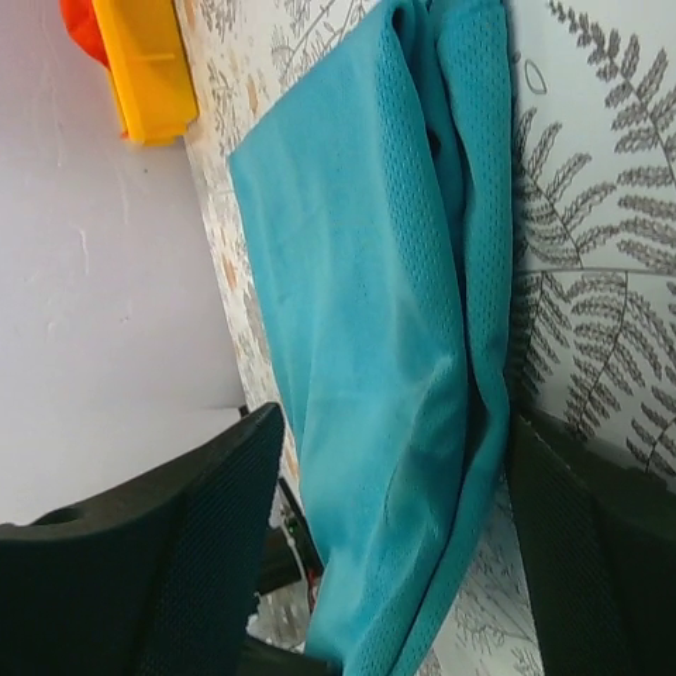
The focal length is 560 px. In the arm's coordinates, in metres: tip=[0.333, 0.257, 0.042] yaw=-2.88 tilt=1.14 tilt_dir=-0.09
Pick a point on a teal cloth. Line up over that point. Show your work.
Teal cloth: pixel (372, 179)
Spot straight below the gripper: (410, 409)
Error right in the picture ≈ -0.026 m
Error up in the picture ≈ 0.056 m
Picture right, in the arm's axes = (cos(yaw), sin(yaw)) = (cos(-2.88), sin(-2.88)) = (-0.966, -0.259)
Picture up, in the arm's axes = (-sin(yaw), cos(yaw)) = (0.259, -0.966)
Move = error right * picture right + error up * picture up = -0.026 * (-0.966, -0.259) + 0.056 * (0.259, -0.966) = (0.040, -0.047) m
Goal = tip + move = (0.333, 0.257) + (0.040, -0.047) = (0.373, 0.210) m
Length of the move = sqrt(0.040^2 + (-0.047)^2) = 0.062 m
Already lined up (within 0.02 m)? 0.062 >= 0.02, so no
